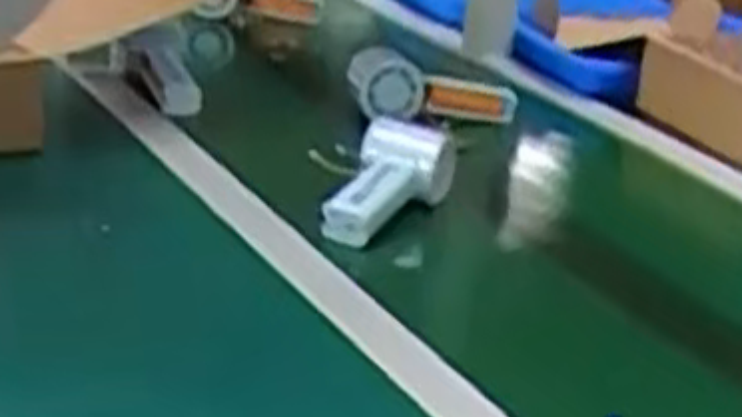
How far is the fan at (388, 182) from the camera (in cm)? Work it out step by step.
Edge pixels: (425, 125), (354, 249)
Real size ≈ 10.5 cm
Size in pixels = √((425 - 354)² + (249 - 125)²) = 143 px
Focal length ≈ 1360 px
Distance from the camera = focal length · real size / size in pixels = 1360 · 10.5 / 143 = 99.9 cm
